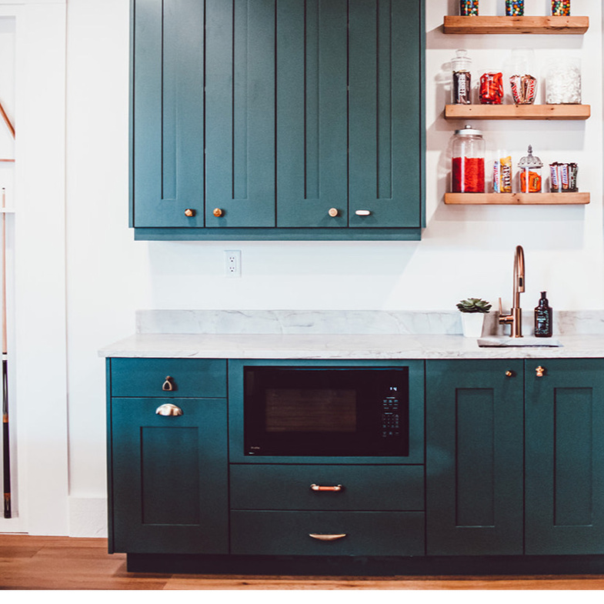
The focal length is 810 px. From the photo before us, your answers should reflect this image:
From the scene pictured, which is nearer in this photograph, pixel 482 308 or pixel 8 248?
pixel 482 308

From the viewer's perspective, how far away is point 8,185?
3.77m

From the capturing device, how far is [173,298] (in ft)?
11.8

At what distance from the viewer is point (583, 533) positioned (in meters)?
2.98

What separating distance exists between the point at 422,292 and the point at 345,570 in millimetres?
1123

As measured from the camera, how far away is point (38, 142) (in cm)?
362

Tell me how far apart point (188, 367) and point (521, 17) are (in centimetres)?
190

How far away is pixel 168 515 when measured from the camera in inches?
126

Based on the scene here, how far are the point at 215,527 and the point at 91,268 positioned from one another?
48.9 inches

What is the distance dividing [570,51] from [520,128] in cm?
39

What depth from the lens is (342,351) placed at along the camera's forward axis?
3.03 meters

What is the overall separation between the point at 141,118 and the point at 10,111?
2.66 ft

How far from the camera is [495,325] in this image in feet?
10.7

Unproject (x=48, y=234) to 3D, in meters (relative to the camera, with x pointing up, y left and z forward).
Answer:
(0.30, 1.08, 3.66)

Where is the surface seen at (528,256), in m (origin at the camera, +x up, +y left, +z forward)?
(0.19, -0.95, 3.35)

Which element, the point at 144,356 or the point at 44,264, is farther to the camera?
the point at 44,264

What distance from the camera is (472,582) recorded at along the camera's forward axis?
119 inches

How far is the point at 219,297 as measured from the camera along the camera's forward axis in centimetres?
358

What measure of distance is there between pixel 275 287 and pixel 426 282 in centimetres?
64

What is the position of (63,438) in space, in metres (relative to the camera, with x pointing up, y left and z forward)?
(-0.57, 1.00, 3.73)
